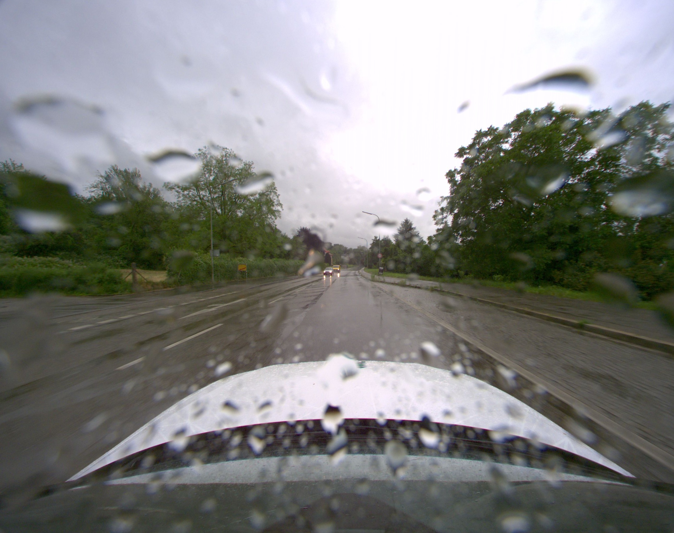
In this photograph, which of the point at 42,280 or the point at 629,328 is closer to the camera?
the point at 629,328

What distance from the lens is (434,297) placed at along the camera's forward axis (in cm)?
1210

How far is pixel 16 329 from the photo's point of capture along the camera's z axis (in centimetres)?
604

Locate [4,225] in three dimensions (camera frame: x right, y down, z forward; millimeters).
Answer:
(-50535, -5861, 37777)

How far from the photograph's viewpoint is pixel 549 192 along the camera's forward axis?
1482 cm

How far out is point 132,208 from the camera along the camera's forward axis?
4404 centimetres

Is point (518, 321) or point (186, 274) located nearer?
point (518, 321)

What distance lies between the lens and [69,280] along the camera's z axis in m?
14.0

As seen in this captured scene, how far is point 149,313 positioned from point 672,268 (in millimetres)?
18746

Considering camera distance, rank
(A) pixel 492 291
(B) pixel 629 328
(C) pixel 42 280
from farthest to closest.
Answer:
1. (C) pixel 42 280
2. (A) pixel 492 291
3. (B) pixel 629 328

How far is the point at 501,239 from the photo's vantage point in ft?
60.1

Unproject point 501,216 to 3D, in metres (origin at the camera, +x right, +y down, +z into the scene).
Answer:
(10.05, -3.01, 15.89)

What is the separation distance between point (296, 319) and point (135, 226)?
190 ft

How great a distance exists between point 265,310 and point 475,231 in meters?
16.2

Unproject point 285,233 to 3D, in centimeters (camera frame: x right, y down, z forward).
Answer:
(-1142, -629, 5151)

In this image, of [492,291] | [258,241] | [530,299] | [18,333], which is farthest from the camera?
[258,241]

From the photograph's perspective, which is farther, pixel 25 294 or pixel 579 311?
pixel 25 294

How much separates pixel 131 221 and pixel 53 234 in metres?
18.1

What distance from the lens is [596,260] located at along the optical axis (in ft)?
40.3

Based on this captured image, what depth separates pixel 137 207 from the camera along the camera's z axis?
43115 mm

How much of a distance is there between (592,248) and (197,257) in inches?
1090

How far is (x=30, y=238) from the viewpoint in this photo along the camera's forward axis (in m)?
32.6

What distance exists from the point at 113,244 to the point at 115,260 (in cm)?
485
